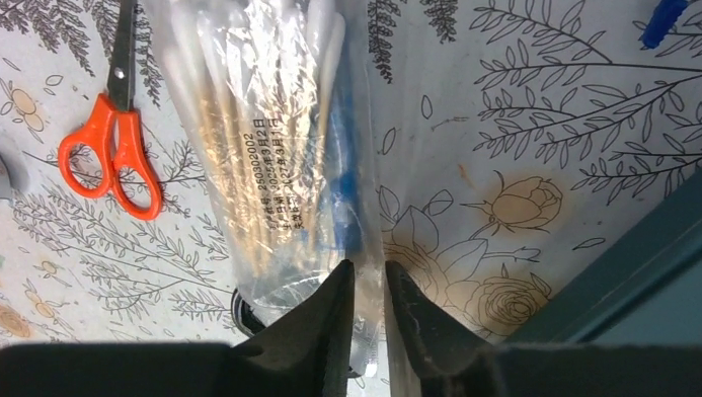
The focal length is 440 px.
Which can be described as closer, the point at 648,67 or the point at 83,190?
the point at 648,67

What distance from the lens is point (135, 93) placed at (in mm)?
151

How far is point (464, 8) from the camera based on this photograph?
0.104 metres

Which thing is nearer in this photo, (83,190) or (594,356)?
(594,356)

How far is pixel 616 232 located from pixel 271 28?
0.107 metres

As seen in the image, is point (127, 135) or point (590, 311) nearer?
point (590, 311)

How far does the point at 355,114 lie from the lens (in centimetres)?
12.4

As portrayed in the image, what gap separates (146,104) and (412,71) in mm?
92

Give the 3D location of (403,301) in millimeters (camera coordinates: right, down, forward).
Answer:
(12, 24, 102)

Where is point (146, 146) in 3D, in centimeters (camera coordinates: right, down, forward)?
(-7.3, -1.9, 16.1)

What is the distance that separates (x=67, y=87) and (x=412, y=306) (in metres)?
0.144

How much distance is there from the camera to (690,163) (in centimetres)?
10.3

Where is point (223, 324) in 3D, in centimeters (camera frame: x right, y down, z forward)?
(-5.8, 5.7, 19.9)

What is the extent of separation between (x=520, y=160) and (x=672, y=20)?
0.146 ft

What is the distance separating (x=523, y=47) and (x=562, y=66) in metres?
0.010

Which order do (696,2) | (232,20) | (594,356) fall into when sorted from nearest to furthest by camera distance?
(594,356) < (696,2) < (232,20)

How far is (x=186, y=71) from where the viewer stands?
12.5 cm

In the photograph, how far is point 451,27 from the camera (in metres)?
0.107

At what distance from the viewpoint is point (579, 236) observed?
0.398ft

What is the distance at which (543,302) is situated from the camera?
13.6 cm

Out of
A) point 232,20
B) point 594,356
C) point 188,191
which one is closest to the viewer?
point 594,356

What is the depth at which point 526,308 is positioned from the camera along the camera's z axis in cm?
14.0

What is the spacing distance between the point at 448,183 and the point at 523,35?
44 millimetres
